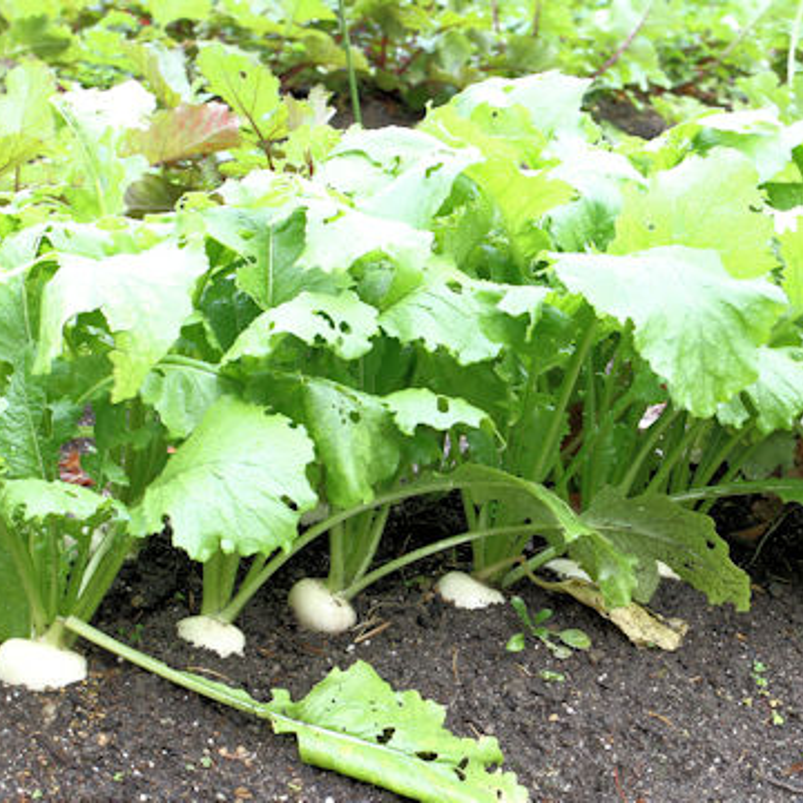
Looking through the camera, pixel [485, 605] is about 1.37 meters away.
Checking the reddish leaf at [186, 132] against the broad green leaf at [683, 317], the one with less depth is the broad green leaf.
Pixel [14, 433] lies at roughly 1.15 meters from the camera.
